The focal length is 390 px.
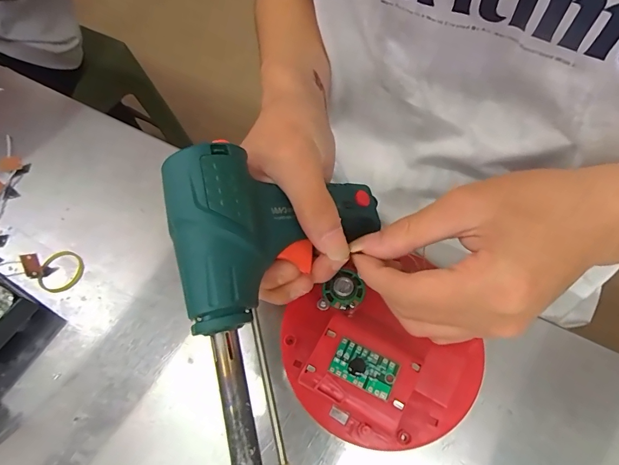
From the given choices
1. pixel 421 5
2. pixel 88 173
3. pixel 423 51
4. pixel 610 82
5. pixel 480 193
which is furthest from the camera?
pixel 88 173

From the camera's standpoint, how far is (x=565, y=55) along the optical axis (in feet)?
0.729

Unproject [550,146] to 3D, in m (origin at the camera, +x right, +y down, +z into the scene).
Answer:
(0.174, -0.062, 0.280)

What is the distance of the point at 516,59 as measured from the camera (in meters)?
0.243

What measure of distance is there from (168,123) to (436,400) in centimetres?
93.8

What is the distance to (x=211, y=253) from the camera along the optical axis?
0.174 metres

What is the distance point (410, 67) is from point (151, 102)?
78.6 centimetres

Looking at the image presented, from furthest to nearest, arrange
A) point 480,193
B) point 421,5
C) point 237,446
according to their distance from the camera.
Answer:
1. point 421,5
2. point 480,193
3. point 237,446

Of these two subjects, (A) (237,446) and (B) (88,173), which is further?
(B) (88,173)

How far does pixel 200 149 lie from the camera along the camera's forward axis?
18.4 cm

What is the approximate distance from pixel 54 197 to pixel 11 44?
18.70 inches

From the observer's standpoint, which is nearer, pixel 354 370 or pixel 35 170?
pixel 354 370

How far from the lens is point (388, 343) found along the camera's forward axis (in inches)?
9.15

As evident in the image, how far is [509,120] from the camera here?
0.289 m

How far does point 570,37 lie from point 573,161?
101mm

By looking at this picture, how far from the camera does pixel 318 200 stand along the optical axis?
208 mm

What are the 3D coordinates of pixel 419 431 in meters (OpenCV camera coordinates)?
(0.062, 0.113, 0.220)

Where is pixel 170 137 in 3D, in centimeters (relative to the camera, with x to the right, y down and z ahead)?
(-35.6, -24.2, 98.8)

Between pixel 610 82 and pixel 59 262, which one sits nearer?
pixel 610 82

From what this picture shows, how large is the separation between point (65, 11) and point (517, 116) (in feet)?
2.497

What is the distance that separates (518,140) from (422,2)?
12.2 centimetres

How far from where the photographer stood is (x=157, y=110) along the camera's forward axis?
938 millimetres

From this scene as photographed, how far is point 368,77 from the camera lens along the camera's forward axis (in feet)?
1.120
